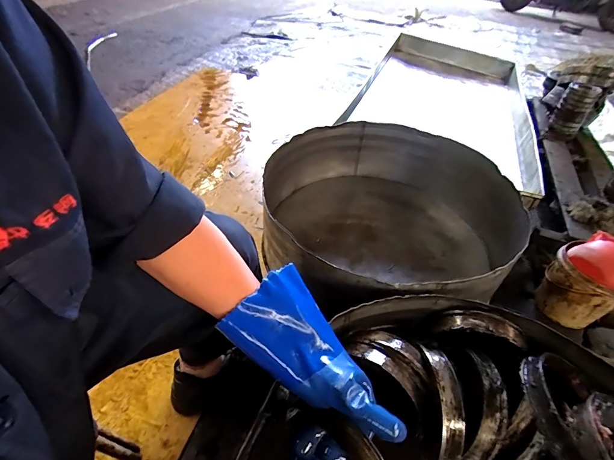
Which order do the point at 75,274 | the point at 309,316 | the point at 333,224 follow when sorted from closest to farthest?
the point at 75,274 < the point at 309,316 < the point at 333,224

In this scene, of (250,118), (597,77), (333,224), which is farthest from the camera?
(250,118)

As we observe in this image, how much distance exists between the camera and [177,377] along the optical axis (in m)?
0.684

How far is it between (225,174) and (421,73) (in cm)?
140.8

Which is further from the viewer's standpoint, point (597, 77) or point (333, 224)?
point (597, 77)

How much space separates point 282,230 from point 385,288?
0.723ft

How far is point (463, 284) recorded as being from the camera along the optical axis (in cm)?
55.1

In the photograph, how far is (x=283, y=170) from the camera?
975 mm

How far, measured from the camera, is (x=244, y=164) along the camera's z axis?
4.877 ft

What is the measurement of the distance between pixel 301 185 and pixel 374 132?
10.55 inches

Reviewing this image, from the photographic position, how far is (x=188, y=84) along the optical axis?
78.99 inches

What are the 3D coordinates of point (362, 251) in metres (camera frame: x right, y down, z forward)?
(0.150, 0.057, 0.901)

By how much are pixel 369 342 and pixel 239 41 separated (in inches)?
105.26

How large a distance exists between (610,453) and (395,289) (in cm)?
29.4

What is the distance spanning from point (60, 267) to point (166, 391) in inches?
25.29

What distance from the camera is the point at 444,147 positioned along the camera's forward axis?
94.4cm

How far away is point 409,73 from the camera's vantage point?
6.840 feet

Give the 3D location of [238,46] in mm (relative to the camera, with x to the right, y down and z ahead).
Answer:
(-508, -1352, 2474)

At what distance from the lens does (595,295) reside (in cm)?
77.4

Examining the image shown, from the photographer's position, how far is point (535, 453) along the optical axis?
1.351 ft

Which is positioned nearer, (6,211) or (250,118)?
(6,211)

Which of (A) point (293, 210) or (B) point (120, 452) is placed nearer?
(B) point (120, 452)

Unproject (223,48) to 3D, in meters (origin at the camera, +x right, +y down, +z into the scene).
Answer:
(-0.603, -1.312, 2.424)
